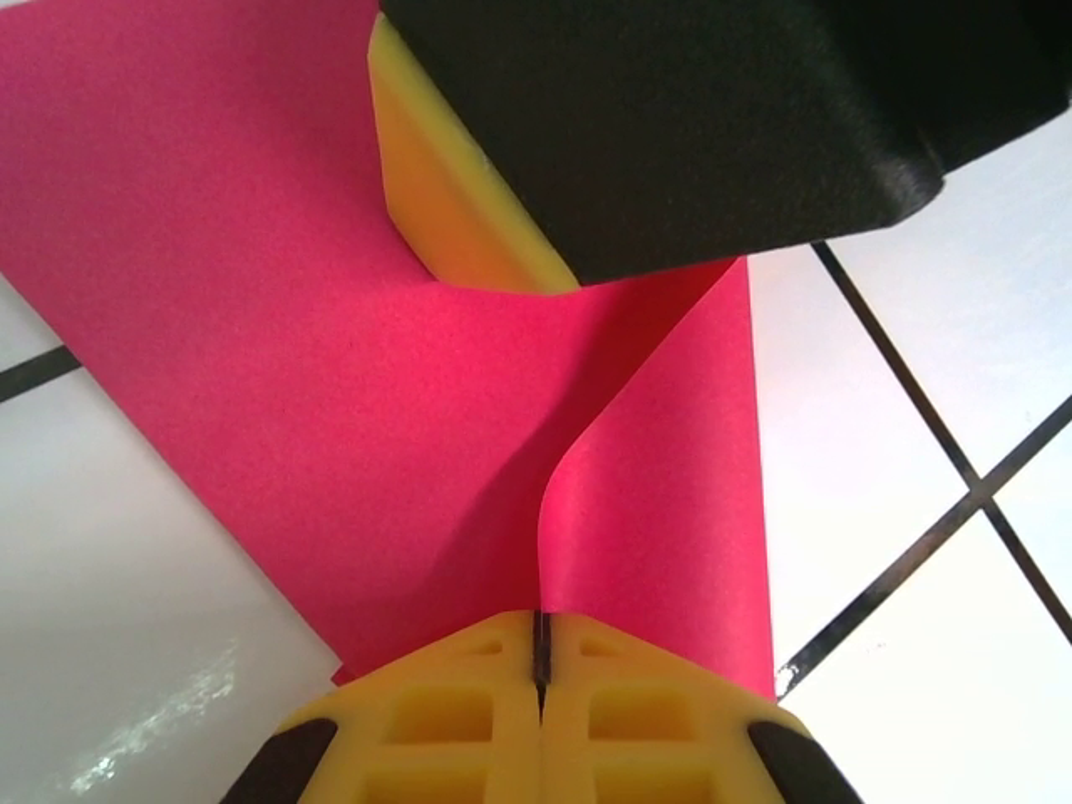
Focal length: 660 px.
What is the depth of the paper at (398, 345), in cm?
10.4
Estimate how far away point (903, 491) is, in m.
0.13
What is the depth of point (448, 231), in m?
0.09
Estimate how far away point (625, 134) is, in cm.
6.3
